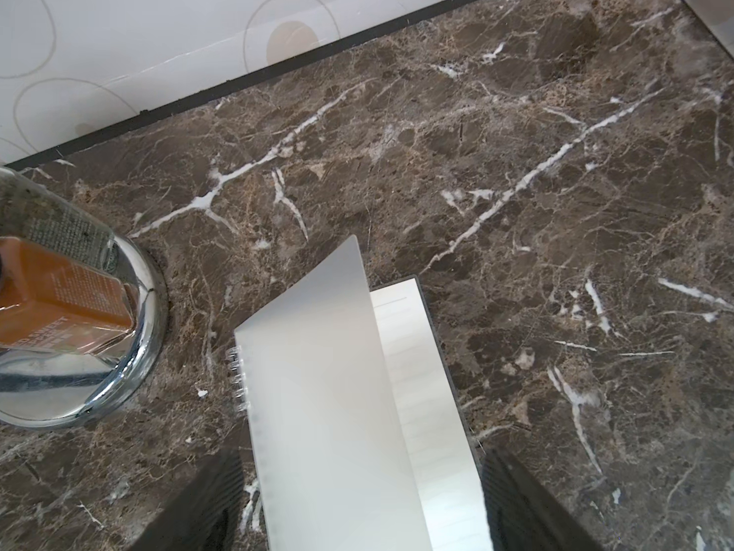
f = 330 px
estimated 3D distance, the spot at <533, 46> to the spot at <489, 21> ... 5.1 cm
the spot at <110, 167> depth from viewpoint ... 30.2 cm
the lined page near <423, 393> distance from viewpoint ... 24.5 cm
